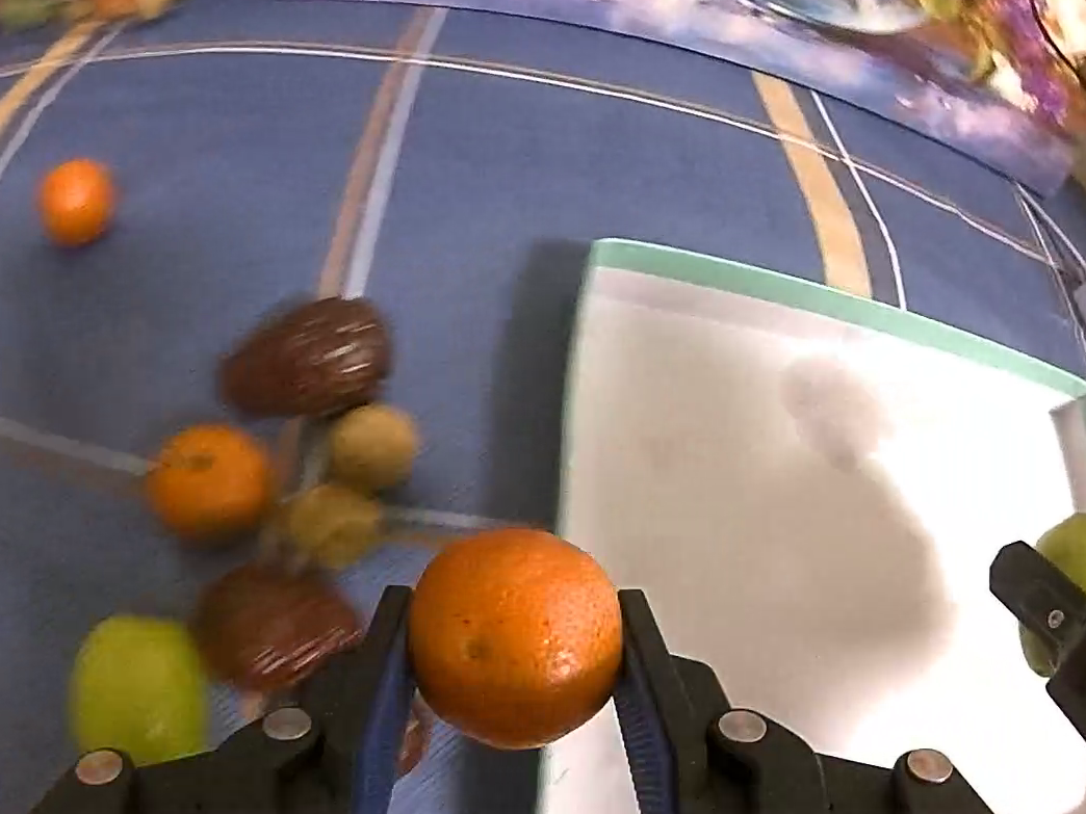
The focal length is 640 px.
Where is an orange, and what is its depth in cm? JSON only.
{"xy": [515, 621], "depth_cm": 9.5}
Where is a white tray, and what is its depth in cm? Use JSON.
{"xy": [804, 466], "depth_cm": 21.2}
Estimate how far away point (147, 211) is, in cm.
21.9
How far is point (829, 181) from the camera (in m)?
0.279
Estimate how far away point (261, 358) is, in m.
0.180
